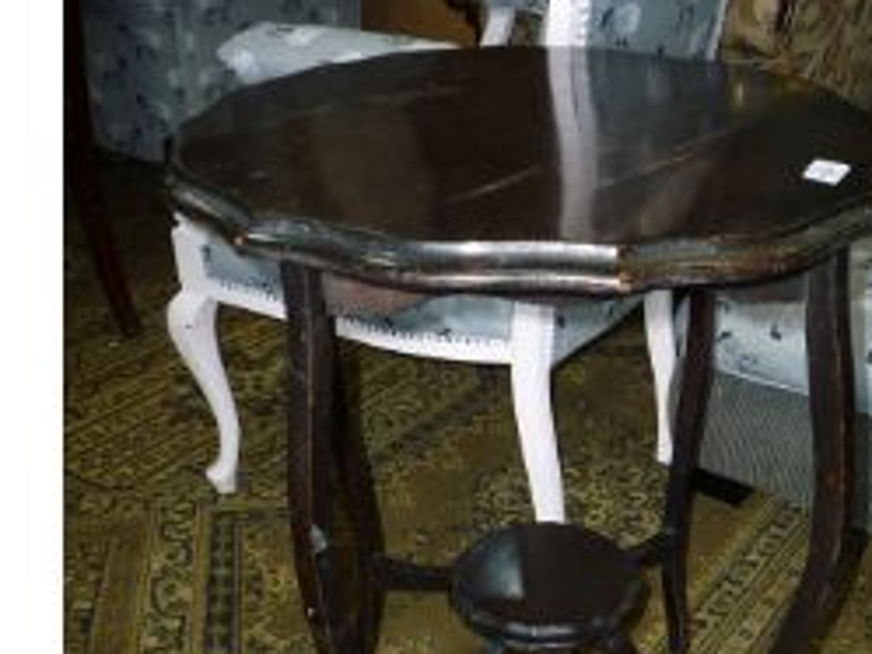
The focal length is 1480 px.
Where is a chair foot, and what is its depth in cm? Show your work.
Pixel: (208, 375)
Endpoints: (187, 292), (232, 491)
Apparent span = √((232 - 187)² + (491 - 292)²) = 204 px
Actual span ≈ 27.0 cm
Depth = focal length · actual span / apparent span = 1480 · 27.0 / 204 = 195.9 cm
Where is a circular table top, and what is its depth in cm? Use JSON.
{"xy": [541, 169], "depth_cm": 119.1}
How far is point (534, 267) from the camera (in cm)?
108.3
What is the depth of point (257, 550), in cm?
203.7
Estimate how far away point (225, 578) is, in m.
1.985
